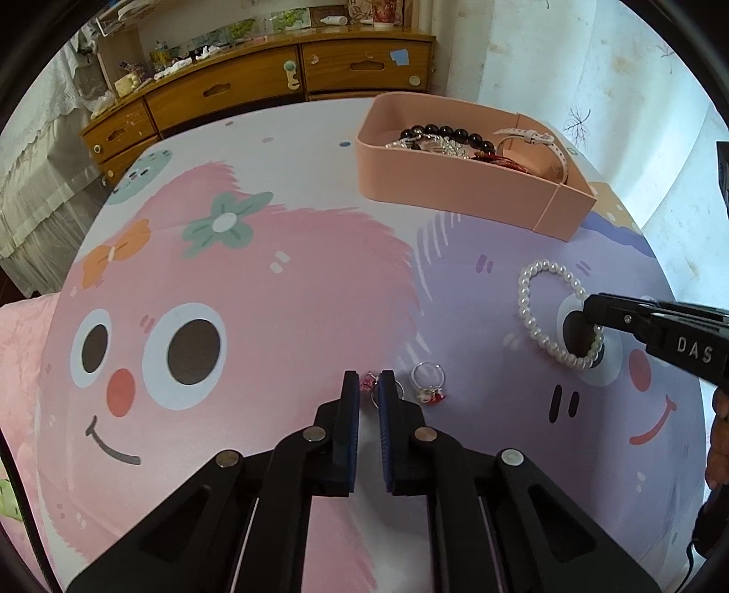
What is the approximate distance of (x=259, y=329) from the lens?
15.0 centimetres

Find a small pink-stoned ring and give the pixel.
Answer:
(367,381)

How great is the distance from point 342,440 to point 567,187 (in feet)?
0.647

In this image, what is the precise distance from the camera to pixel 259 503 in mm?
49

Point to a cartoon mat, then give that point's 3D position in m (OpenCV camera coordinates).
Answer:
[274, 297], at (-0.052, -0.007, 0.160)

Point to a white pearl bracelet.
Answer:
(528, 319)

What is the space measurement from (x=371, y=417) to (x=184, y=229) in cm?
20.4

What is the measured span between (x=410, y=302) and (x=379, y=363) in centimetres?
4.0

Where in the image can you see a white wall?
(614,91)

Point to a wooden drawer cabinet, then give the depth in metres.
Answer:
(283, 82), 0.545 metres

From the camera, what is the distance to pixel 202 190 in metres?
0.217

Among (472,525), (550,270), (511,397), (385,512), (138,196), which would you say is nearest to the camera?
(472,525)

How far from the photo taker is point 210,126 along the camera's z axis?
0.297 m

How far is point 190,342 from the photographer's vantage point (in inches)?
5.78

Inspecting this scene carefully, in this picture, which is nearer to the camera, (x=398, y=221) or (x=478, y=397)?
(x=478, y=397)

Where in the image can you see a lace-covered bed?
[37, 160]

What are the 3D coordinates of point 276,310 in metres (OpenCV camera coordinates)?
(-0.049, 0.000, 0.156)

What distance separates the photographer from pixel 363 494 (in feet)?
0.360

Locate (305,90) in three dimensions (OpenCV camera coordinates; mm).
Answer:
(-160, -607, 589)

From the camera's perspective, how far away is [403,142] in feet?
0.685

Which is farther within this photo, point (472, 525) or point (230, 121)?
point (230, 121)

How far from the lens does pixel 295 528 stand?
4.4 cm

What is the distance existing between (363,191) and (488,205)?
91 mm
